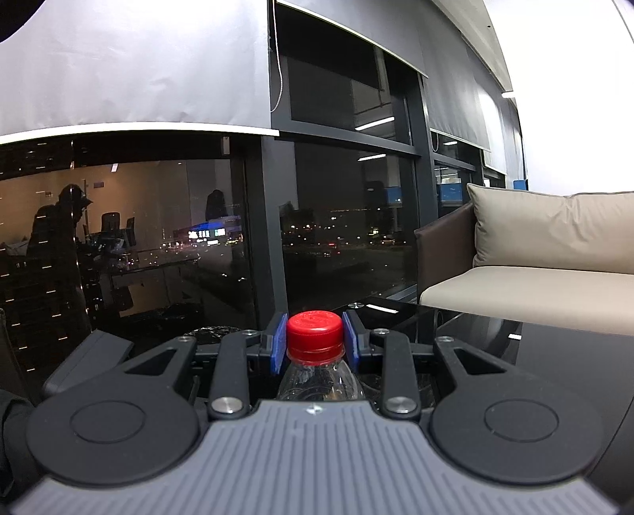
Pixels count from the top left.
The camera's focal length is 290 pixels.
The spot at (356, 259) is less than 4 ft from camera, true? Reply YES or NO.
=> NO.
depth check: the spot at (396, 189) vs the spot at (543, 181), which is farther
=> The spot at (396, 189).
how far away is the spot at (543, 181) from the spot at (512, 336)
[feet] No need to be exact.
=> 3 ft.
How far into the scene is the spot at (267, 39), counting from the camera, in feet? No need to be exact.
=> 3 ft.
